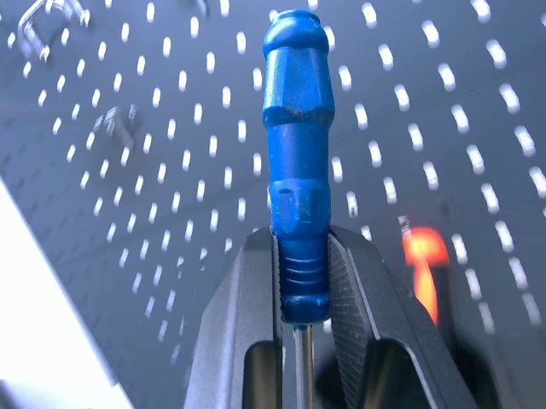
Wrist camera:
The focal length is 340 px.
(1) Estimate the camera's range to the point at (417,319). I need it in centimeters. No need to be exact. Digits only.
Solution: 6
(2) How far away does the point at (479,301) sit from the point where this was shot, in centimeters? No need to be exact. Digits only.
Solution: 18
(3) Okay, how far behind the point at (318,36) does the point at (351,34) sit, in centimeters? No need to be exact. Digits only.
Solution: 9
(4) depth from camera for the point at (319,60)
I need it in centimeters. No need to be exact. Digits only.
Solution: 9
